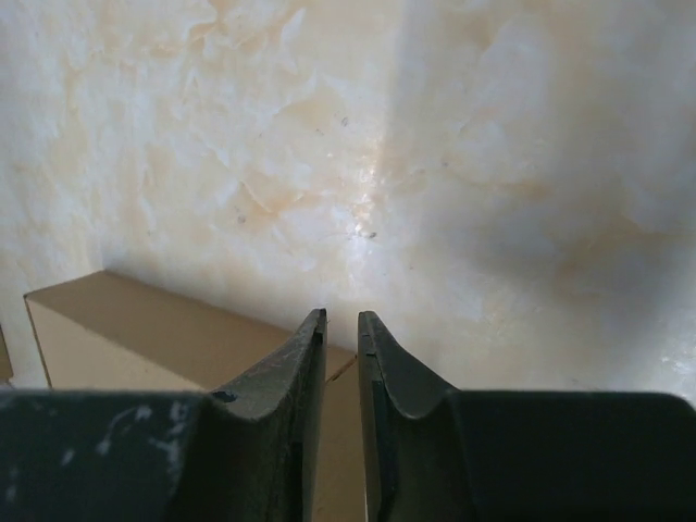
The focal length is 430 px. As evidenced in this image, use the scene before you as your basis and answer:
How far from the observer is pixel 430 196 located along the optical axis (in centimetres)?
17.3

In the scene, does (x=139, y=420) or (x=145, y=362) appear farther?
(x=145, y=362)

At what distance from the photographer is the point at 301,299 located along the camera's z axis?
0.232m

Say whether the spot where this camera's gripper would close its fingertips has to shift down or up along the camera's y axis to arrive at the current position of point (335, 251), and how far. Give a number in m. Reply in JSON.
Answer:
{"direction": "up", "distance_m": 0.026}

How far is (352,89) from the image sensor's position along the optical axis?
0.585 feet

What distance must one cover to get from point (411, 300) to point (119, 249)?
0.255 meters

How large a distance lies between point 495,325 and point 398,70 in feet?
0.356

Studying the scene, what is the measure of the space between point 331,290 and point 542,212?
0.354ft

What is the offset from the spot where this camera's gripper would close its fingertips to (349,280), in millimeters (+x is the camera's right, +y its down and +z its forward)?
(5, -13, 60)

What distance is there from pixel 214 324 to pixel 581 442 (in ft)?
0.811

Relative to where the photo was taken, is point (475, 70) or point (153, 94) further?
point (153, 94)

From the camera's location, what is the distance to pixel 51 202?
38.2cm

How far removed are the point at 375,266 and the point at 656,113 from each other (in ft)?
0.383

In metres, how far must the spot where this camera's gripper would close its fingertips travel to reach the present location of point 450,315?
0.059

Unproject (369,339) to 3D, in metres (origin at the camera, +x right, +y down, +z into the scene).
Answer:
(0.006, 0.020, 0.113)

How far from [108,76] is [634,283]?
31.3cm

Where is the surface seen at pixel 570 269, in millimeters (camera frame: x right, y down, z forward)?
(79, 2, 150)

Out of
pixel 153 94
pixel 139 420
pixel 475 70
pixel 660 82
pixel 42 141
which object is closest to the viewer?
pixel 139 420

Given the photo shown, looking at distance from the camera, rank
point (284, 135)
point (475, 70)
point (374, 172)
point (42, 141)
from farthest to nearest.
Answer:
point (42, 141), point (284, 135), point (374, 172), point (475, 70)

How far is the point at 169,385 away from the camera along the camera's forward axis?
21.4 centimetres

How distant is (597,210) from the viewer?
0.460 feet

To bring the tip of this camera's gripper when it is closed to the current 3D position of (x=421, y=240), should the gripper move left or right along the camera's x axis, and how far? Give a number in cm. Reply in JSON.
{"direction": "right", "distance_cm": 3.5}

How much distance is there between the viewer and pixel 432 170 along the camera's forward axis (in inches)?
6.64

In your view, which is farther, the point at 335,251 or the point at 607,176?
the point at 335,251

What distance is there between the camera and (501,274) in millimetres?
165

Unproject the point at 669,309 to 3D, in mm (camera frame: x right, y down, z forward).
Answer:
(104, 15, 137)

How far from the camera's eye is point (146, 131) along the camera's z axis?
0.269 metres
